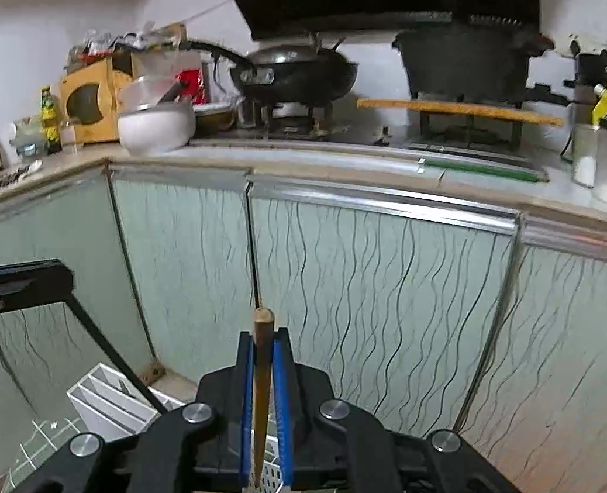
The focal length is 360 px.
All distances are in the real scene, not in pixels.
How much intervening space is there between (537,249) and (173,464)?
0.487 meters

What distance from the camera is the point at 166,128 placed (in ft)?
2.356

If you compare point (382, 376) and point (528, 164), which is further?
point (382, 376)

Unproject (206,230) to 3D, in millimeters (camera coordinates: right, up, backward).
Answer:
(-197, 33, -717)

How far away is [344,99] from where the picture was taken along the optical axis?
1040mm

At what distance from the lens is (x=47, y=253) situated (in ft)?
2.299

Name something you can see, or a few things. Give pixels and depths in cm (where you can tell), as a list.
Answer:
- black chopstick [110, 351]
- brown chopstick [262, 381]
- white caddy [104, 400]: 28.7 cm

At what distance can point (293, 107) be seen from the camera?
91.7 cm

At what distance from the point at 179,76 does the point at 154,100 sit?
16.78 inches

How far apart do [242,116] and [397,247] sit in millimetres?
729

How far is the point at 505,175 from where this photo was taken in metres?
0.471

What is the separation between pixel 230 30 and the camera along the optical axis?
112.1cm

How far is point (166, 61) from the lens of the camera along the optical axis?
1.013m

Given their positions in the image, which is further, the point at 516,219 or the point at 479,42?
the point at 479,42

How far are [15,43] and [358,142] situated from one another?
1284 mm

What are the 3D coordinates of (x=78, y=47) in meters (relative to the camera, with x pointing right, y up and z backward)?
(-0.785, 0.739, -0.961)

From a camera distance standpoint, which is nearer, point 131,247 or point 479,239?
point 479,239

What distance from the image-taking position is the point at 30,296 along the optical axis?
0.400ft
